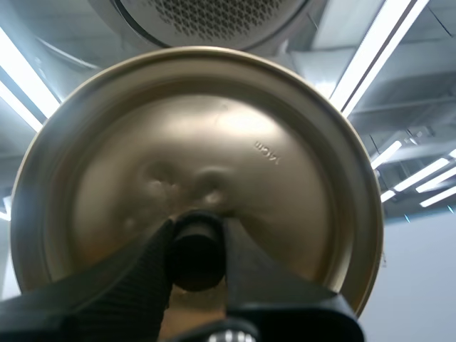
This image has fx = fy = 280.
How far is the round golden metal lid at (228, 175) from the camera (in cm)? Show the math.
Real span ≈ 16.6 cm
Endpoints: (23, 162), (377, 186)
Span in pixels = √((377 - 23)² + (186 - 162)²) = 355 px
Depth = focal length · real span / span in pixels = 280 · 16.6 / 355 = 13.1 cm
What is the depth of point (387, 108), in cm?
232.1
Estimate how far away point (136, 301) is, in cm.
8.3
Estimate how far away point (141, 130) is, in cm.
13.7
